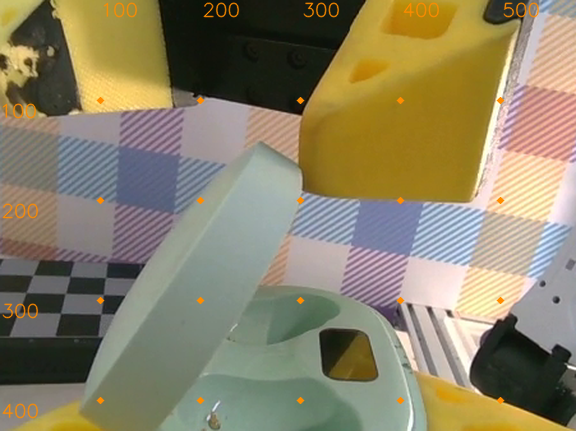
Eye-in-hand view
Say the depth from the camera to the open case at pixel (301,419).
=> 0.068 m
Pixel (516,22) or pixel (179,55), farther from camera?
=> Pixel (179,55)
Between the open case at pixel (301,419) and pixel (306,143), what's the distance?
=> 0.039 m
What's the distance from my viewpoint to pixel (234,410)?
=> 0.068 m
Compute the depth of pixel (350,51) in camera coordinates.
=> 0.078 m
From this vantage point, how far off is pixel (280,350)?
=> 0.078 m
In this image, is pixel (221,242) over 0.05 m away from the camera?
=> Yes
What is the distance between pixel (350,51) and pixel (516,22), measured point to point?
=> 0.025 m
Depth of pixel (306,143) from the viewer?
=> 0.075 m
